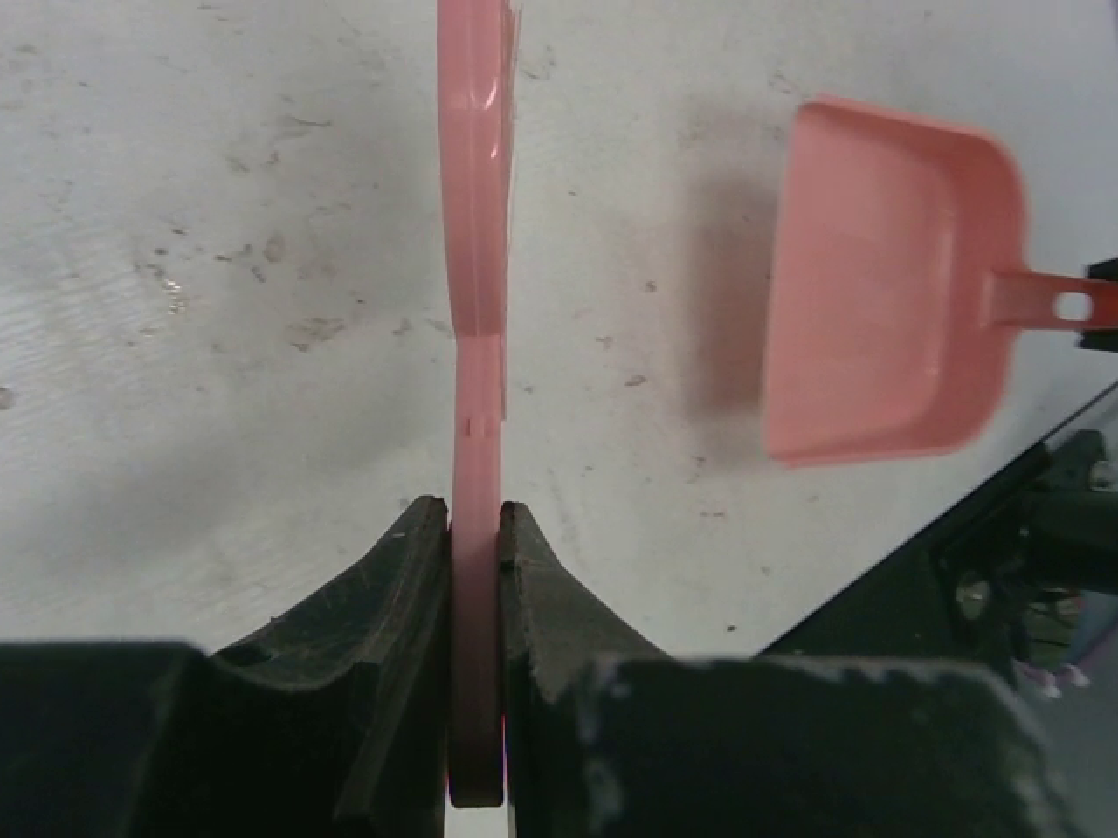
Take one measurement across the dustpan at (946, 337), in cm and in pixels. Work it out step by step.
Physical size ≈ 14.0 cm
Edge pixels: (936, 451), (966, 128)
Size in pixels = √((966 - 936)² + (451 - 128)²) = 324 px
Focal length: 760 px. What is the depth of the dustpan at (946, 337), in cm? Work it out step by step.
Distance from the camera = focal length · physical size / size in pixels = 760 · 14.0 / 324 = 32.8 cm
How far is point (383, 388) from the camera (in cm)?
29.1
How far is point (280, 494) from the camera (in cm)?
27.3
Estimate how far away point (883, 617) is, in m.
0.428
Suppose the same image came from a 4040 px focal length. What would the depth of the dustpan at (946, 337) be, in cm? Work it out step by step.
Distance from the camera = focal length · physical size / size in pixels = 4040 · 14.0 / 324 = 174.6 cm
